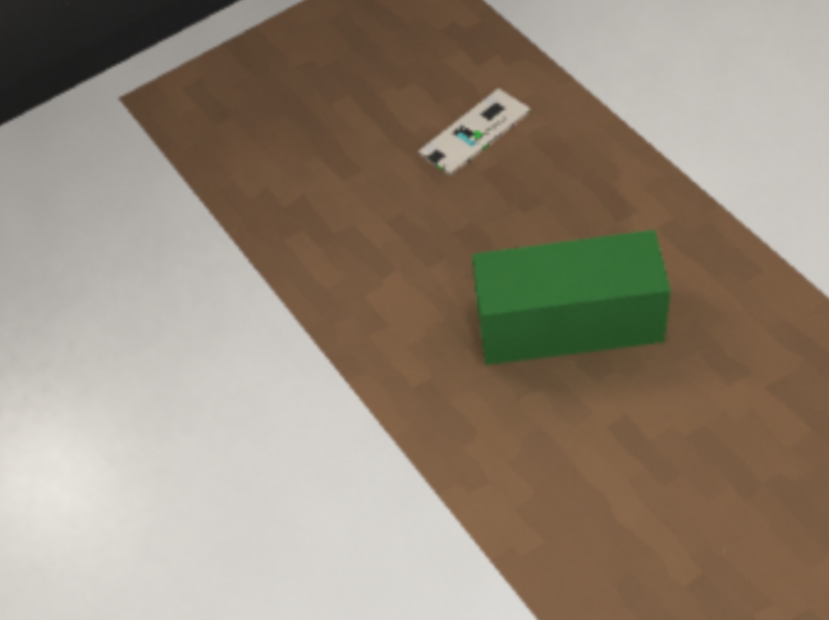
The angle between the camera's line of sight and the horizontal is 53 deg.
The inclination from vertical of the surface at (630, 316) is 0 deg.
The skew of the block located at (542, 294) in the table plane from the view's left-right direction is 5 deg.
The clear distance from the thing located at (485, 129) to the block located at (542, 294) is 123 mm.
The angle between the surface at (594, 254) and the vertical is 90 deg.
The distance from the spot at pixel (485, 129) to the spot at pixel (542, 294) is 211 mm.
